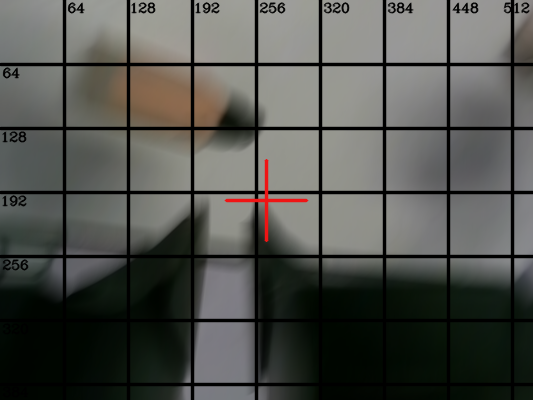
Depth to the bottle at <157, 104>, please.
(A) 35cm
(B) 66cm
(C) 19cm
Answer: C
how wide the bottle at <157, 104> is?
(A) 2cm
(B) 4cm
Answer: B
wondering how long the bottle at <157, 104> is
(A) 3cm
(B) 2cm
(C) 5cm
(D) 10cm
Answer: D
